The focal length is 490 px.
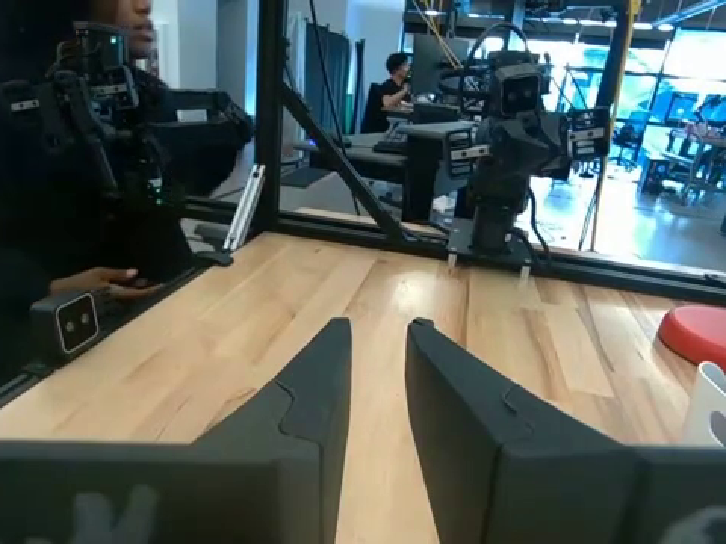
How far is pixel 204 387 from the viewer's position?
39.9cm

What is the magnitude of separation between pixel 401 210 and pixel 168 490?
128.9cm

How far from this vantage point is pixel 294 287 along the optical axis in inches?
23.86

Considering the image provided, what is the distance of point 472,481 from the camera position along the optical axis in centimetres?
7.1

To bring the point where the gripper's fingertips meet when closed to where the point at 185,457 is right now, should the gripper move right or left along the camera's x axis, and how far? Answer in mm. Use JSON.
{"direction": "left", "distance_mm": 17}

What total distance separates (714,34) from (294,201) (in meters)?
5.58

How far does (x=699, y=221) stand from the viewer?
5.04 meters

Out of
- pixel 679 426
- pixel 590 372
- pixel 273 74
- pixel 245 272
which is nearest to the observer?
pixel 679 426

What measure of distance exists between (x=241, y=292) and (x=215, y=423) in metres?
0.24

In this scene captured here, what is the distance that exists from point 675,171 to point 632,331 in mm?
5389

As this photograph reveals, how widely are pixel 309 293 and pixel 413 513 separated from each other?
33.1 cm

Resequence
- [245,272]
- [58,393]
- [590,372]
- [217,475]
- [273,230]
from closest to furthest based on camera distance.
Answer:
[217,475], [58,393], [590,372], [245,272], [273,230]

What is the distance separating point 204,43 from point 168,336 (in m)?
5.53

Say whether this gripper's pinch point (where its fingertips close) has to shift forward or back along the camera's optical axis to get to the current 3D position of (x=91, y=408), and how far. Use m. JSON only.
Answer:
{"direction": "forward", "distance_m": 0.247}

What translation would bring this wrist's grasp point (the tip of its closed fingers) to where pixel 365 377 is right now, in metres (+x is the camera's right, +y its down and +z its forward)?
(-0.003, 0.075, 0.331)

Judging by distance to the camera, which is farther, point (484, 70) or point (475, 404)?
point (484, 70)

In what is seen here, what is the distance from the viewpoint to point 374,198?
2.483 feet

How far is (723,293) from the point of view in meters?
0.70

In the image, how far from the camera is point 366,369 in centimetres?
45.1

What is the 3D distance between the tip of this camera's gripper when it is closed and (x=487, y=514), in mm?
47

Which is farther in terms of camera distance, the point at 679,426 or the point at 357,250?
the point at 357,250

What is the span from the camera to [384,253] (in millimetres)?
767

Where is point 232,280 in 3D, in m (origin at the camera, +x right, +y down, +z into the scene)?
(-0.164, 0.010, 0.606)

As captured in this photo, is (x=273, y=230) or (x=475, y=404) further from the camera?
(x=273, y=230)

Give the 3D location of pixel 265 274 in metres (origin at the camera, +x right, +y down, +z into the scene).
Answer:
(-0.128, 0.003, 0.638)

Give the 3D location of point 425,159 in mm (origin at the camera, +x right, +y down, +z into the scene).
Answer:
(155, -282, 1239)

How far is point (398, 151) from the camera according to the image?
133.8 cm
